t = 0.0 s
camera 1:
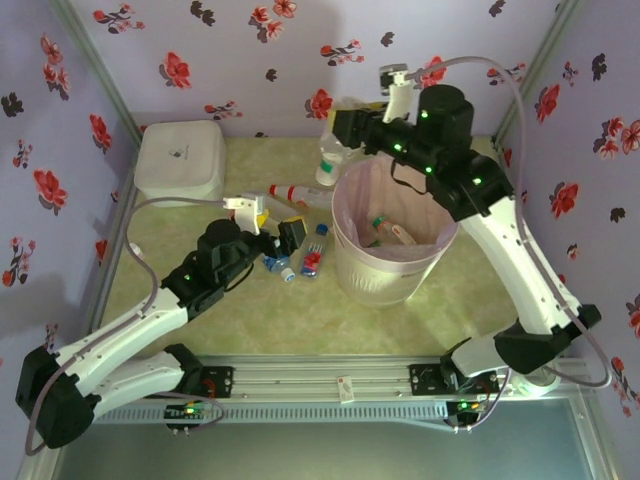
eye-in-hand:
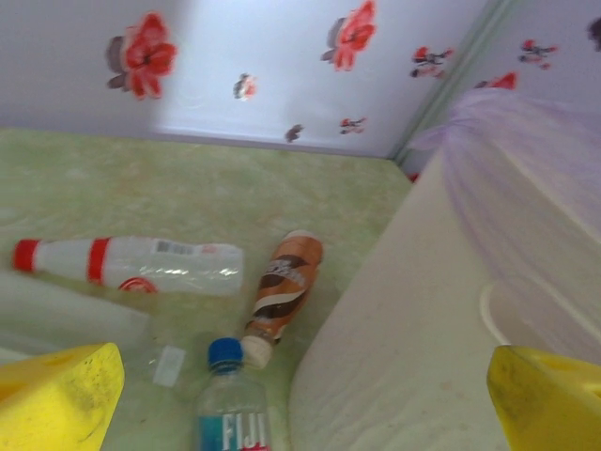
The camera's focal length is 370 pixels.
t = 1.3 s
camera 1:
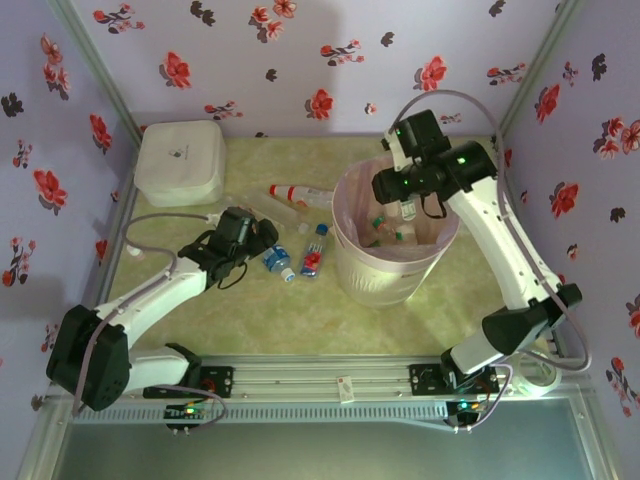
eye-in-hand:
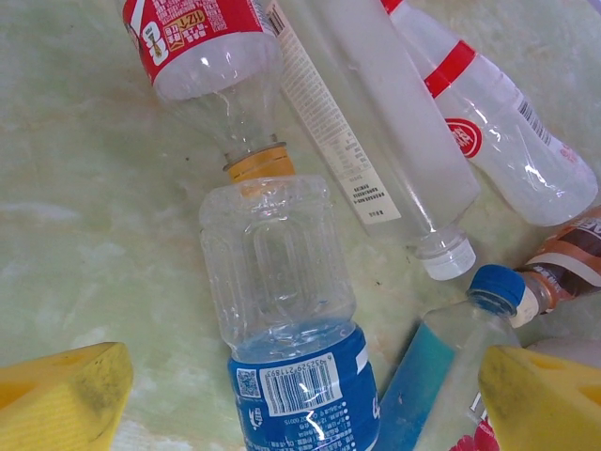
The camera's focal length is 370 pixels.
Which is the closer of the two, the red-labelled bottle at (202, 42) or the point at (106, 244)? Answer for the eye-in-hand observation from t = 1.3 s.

red-labelled bottle at (202, 42)

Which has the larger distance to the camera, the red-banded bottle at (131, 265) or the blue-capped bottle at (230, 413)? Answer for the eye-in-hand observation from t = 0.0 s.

red-banded bottle

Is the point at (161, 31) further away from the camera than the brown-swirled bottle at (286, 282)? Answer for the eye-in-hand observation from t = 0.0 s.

Yes

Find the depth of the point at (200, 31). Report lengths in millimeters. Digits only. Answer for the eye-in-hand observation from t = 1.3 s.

142

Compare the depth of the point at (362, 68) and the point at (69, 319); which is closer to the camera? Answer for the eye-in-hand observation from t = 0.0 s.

point at (69, 319)

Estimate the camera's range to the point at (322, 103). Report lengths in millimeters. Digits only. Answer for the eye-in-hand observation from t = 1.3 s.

191

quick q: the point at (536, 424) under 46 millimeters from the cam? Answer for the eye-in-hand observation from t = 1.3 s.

No

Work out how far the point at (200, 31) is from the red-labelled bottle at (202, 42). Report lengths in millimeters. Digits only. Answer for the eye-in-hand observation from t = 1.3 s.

4

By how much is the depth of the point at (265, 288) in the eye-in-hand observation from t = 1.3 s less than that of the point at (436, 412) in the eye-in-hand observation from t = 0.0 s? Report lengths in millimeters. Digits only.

37

